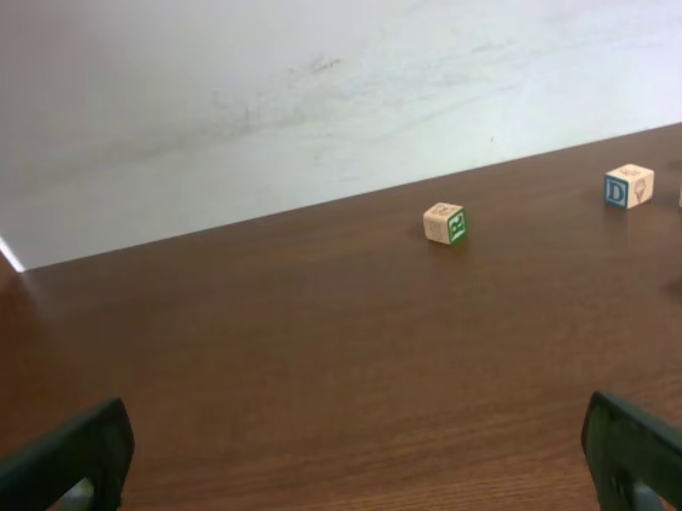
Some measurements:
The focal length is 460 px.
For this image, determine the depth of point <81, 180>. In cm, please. Approx. 63 cm.
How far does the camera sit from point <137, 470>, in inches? Approx. 12 in.
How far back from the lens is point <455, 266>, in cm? Approx. 43 cm.
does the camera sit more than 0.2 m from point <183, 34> Yes.
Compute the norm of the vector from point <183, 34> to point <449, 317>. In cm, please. Approx. 43 cm.
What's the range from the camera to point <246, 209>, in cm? Approx. 64 cm.
